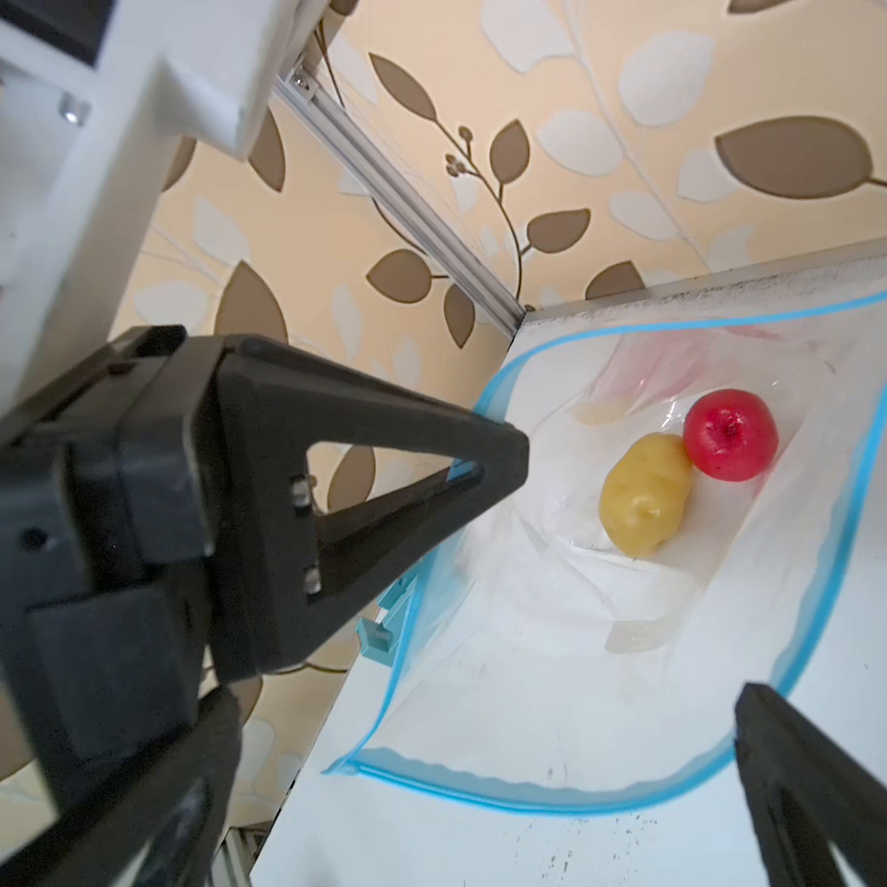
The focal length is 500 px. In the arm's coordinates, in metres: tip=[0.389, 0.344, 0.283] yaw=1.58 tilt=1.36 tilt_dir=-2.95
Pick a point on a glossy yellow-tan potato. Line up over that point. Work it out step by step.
Glossy yellow-tan potato: pixel (650, 478)
Spot straight below the gripper: (863, 884)
Gap right in the image ≈ -0.022 m
Gap up in the image ≈ 0.218 m
Image right, in the arm's axes = (cos(yaw), sin(yaw)) = (cos(1.58), sin(1.58)) = (-0.009, 1.000)
Image up, in the arm's axes = (-sin(yaw), cos(yaw)) = (-1.000, -0.009)
Move = gap right * image right + gap up * image up = -0.022 * (-0.009, 1.000) + 0.218 * (-1.000, -0.009) = (-0.218, -0.024) m
Target = tip + move = (0.389, 0.344) + (-0.218, -0.024) = (0.171, 0.320) m
Distance to move = sqrt((-0.218)^2 + (-0.024)^2) = 0.219 m
Lined up to begin with (within 0.02 m)? 0.219 >= 0.02, so no
